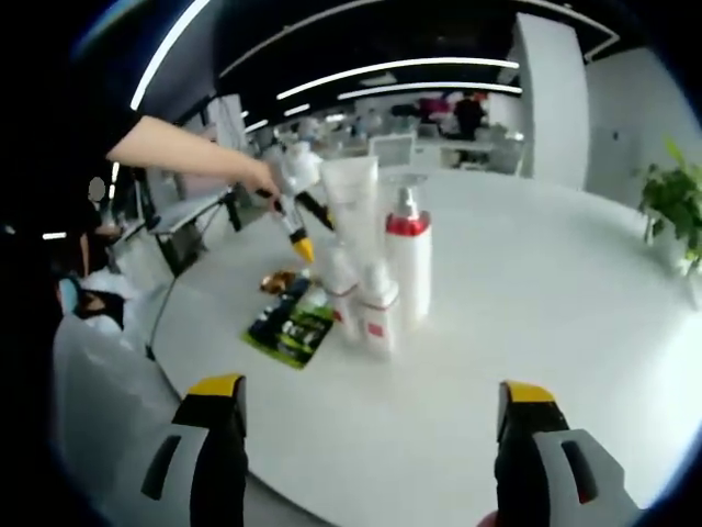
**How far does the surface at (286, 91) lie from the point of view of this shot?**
2.948 meters.

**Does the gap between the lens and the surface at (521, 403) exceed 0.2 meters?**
No.

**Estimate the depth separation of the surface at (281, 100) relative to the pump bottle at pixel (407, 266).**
2.849 meters.

